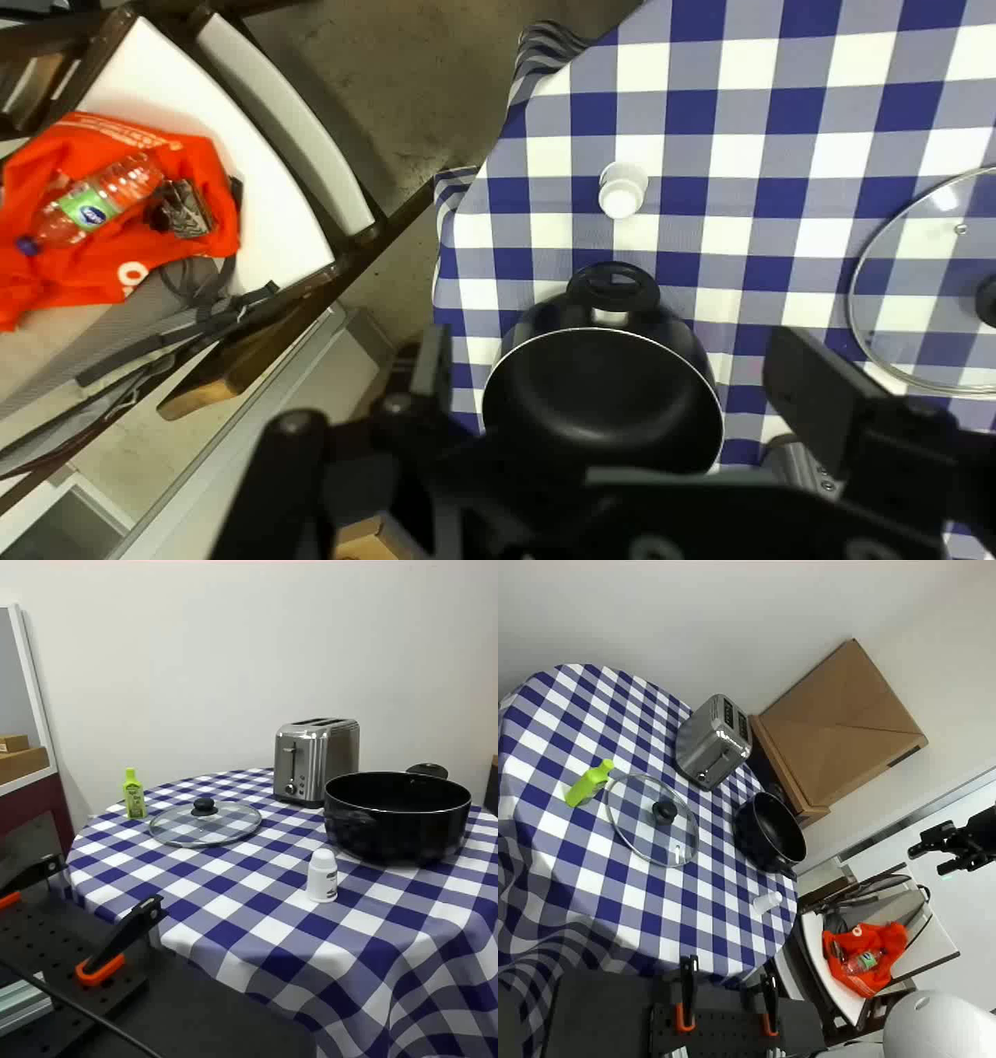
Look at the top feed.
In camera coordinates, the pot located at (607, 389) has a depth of 0.698 m.
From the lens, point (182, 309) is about 0.951 m away.
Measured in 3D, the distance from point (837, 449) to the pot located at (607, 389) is 0.583 m.
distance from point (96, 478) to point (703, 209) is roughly 2.954 m
